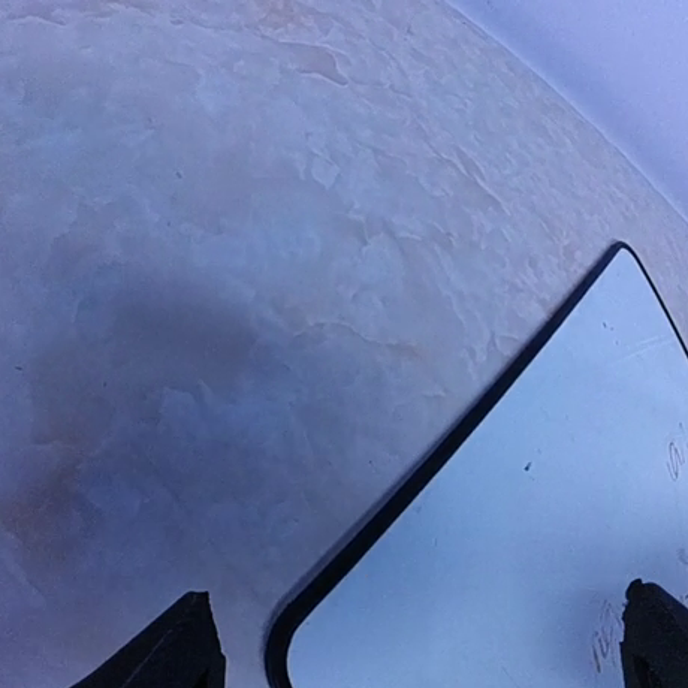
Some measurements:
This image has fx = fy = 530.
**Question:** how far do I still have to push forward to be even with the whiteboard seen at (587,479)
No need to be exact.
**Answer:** ~16 centimetres

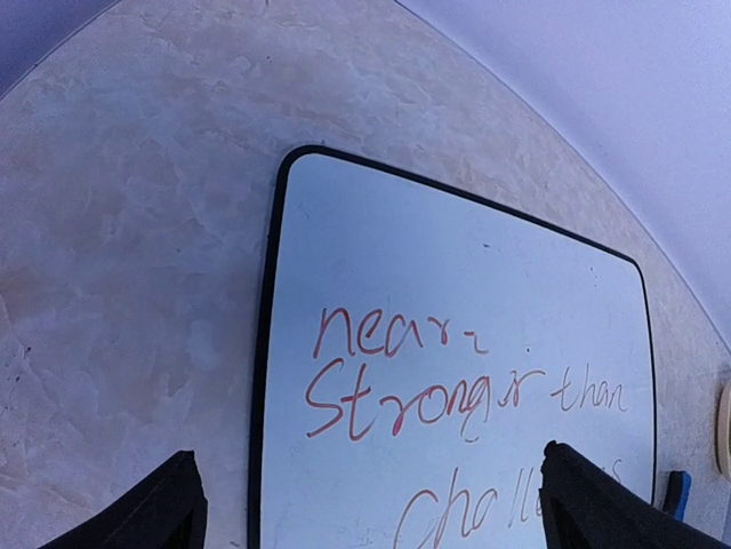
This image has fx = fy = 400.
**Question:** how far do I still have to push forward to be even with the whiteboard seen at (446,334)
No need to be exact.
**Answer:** ~15 centimetres

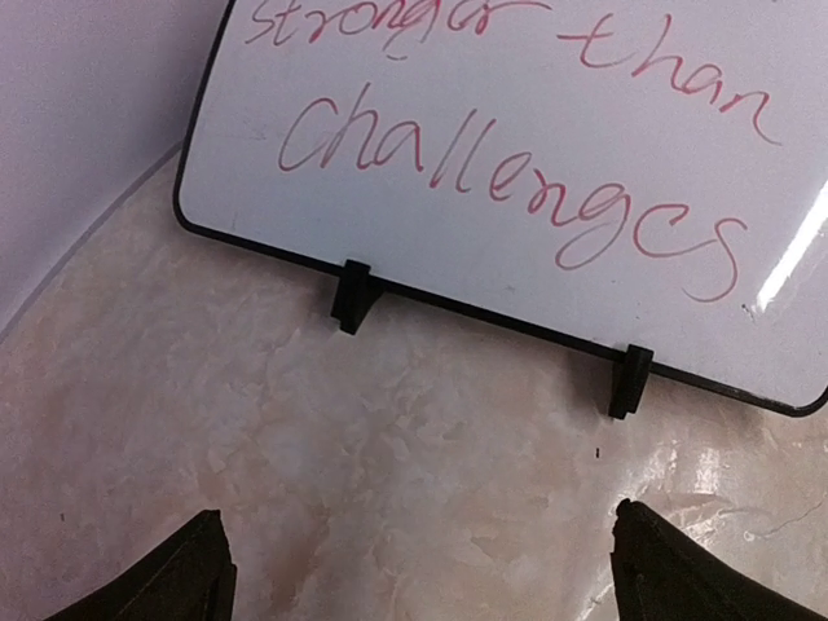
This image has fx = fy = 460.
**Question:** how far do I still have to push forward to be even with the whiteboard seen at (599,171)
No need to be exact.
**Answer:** ~15 centimetres

